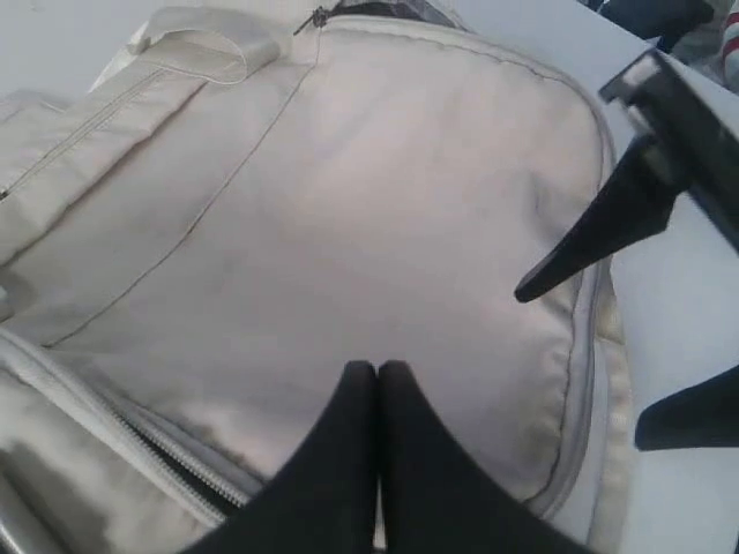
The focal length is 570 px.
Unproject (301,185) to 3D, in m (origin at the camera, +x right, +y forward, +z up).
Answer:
(-0.039, 0.339, 0.040)

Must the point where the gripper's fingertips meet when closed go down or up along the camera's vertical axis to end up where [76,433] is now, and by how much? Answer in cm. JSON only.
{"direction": "down", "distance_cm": 2.6}

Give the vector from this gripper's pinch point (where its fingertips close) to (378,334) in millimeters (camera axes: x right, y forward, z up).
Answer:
(4, 170, -10)

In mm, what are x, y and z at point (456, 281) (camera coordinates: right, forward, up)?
(48, 304, -16)

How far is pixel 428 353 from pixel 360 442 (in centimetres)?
19.7

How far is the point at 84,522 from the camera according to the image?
0.181m

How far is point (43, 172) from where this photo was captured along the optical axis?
0.324 m

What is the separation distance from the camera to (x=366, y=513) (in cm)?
7.0

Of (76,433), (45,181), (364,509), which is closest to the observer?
(364,509)

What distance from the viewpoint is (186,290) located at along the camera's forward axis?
11.61 inches

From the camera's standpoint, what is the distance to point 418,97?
344mm

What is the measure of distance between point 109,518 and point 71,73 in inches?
17.10

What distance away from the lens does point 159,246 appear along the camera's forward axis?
306 millimetres

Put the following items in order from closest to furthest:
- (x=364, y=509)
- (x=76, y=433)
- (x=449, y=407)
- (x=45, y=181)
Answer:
1. (x=364, y=509)
2. (x=76, y=433)
3. (x=449, y=407)
4. (x=45, y=181)

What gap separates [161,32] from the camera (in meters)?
0.375

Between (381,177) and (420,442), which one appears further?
(381,177)

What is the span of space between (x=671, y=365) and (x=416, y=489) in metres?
0.438

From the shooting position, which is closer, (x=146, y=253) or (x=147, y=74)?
(x=146, y=253)

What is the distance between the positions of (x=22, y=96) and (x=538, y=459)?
18.92 inches

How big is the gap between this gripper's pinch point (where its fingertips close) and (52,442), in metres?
0.122

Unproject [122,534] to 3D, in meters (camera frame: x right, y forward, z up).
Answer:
(-0.077, 0.181, -0.089)

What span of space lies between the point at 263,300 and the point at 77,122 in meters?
0.171

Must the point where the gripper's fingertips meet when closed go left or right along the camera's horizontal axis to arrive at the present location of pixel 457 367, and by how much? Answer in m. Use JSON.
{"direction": "right", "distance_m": 0.041}

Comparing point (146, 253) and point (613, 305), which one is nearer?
point (146, 253)

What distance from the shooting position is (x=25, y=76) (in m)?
0.489

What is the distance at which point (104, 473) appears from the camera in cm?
18.2

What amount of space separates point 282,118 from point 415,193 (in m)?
0.095
